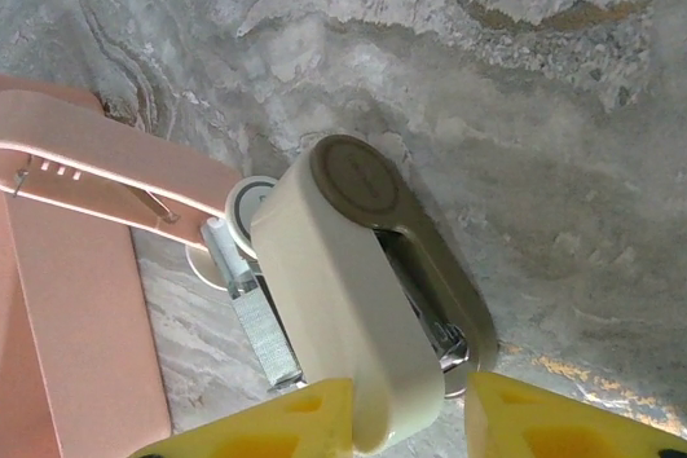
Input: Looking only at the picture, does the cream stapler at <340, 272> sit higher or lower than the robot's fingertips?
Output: higher
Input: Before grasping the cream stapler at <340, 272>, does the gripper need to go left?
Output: yes
